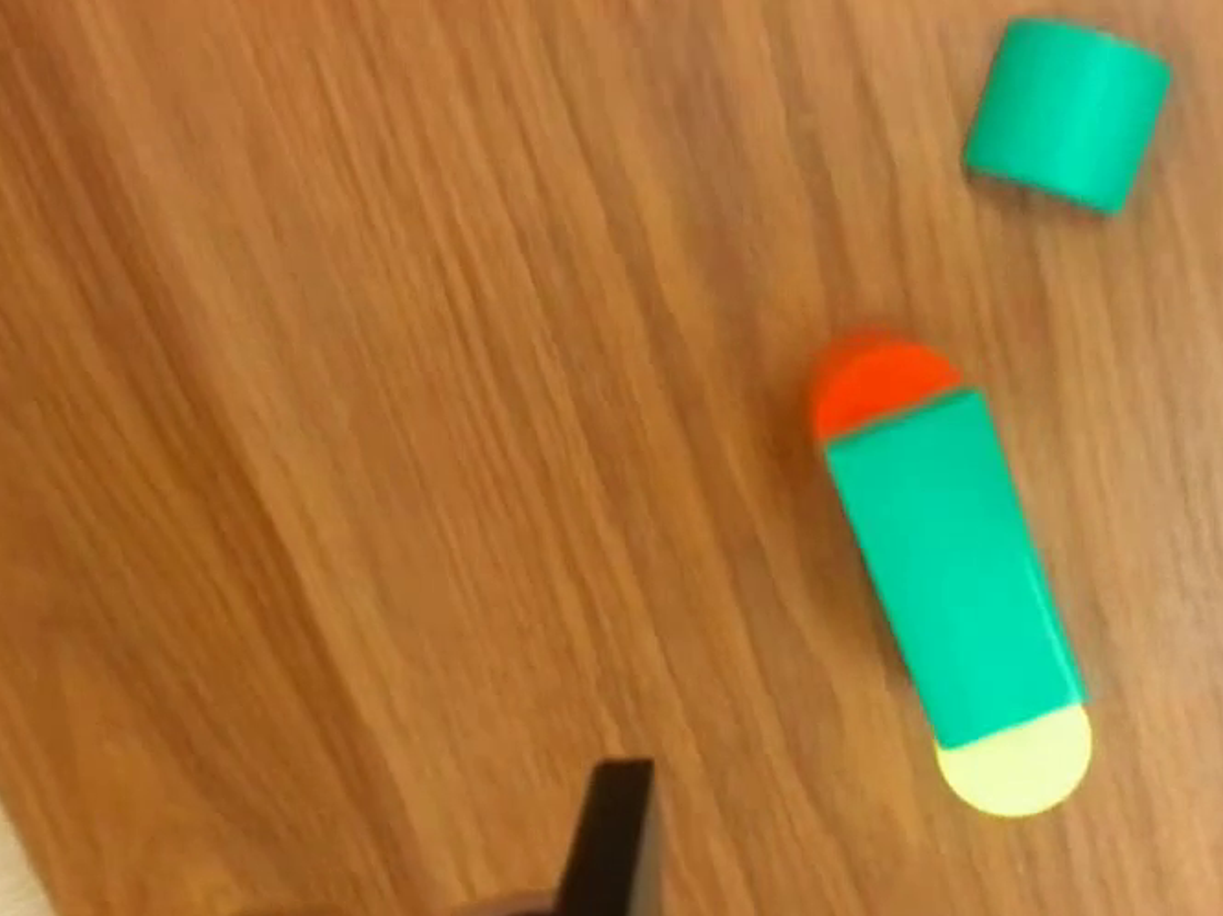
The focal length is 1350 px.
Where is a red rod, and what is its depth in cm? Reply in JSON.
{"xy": [881, 381], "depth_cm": 29.8}
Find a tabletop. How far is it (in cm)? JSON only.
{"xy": [545, 447], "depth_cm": 32.6}
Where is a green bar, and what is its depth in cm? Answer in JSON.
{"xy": [959, 569], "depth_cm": 27.6}
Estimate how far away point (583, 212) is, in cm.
30.9
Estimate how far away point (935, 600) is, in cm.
27.9
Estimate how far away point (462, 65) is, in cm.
30.0
